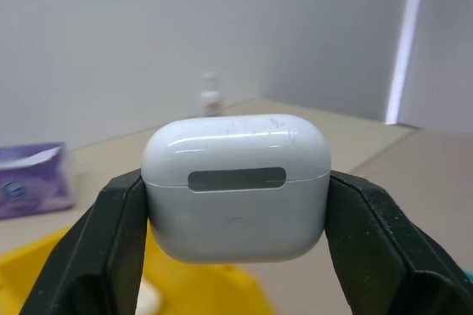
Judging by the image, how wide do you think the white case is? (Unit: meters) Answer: The white case: about 0.047 m.
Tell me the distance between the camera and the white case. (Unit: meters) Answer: Approximately 0.082 m.
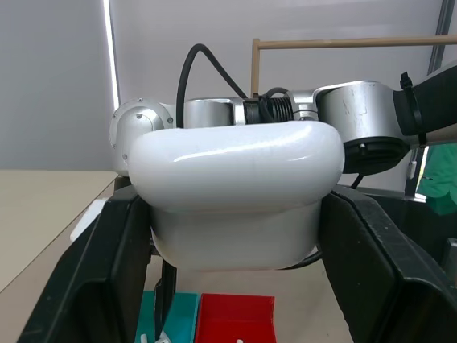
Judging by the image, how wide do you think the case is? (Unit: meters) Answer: The case: about 0.045 m.
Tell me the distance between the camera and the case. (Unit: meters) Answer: Approximately 0.075 m.
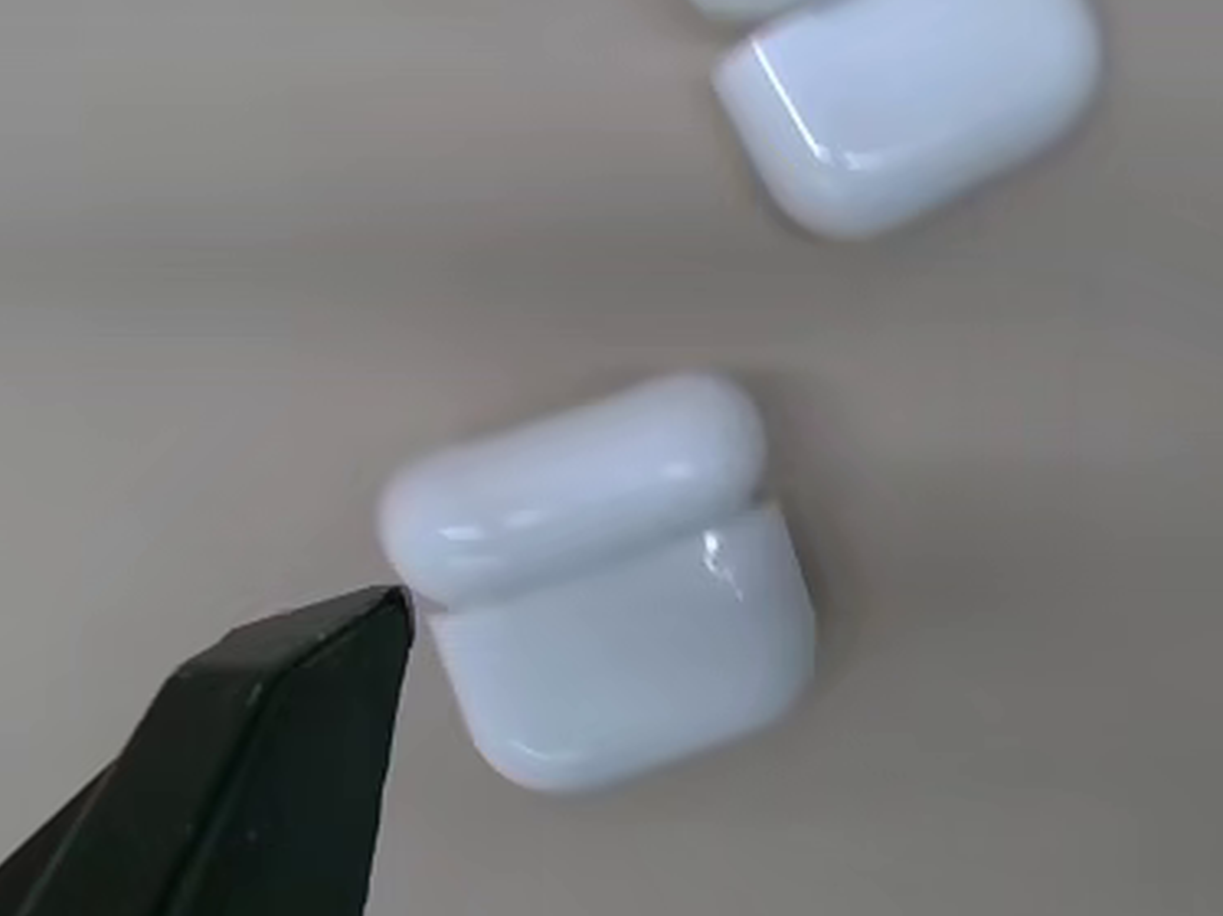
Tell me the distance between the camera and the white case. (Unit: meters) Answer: Approximately 0.167 m.
